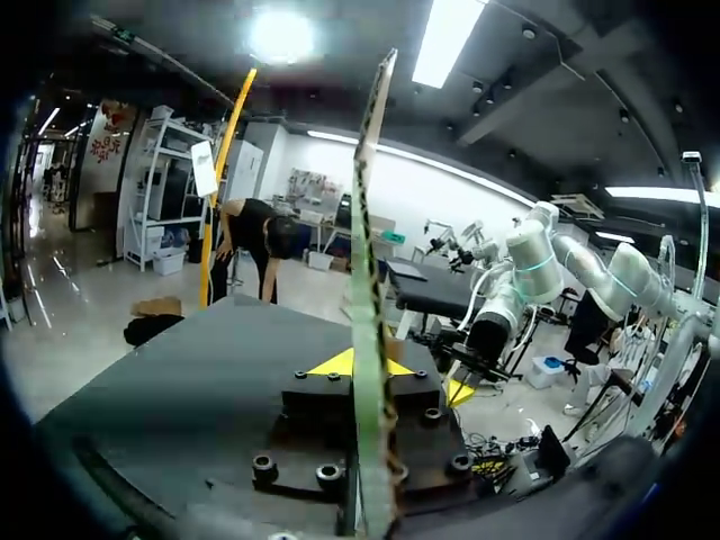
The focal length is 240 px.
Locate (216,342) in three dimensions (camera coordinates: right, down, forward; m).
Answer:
(-0.334, 0.181, 0.452)

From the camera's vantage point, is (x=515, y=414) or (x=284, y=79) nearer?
(x=515, y=414)

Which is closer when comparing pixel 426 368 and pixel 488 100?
pixel 426 368

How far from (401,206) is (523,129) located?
9.448ft

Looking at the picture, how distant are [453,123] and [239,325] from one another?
465.9 centimetres

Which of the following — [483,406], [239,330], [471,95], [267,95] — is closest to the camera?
[239,330]

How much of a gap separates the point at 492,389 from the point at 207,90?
5.57 m

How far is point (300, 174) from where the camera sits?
4668mm

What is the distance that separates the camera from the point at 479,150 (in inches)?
162.56

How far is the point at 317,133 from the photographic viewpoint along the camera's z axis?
434.1 cm

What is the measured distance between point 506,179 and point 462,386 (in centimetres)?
533.1

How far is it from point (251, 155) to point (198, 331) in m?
4.09

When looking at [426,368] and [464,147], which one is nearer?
[426,368]

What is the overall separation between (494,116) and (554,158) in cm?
200.7

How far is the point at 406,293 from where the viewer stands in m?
1.29

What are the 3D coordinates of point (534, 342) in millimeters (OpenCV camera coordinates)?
(2836, 1288, 2988)

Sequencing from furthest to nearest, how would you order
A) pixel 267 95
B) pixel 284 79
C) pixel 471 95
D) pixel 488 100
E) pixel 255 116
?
1. pixel 255 116
2. pixel 267 95
3. pixel 284 79
4. pixel 471 95
5. pixel 488 100

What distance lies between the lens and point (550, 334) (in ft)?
11.46

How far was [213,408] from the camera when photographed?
28.1cm

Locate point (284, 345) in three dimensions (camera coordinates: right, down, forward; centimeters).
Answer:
(-19.0, 20.0, 53.6)

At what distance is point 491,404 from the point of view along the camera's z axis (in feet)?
4.78

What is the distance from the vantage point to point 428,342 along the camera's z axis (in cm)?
205.1

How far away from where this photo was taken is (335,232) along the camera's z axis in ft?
14.45
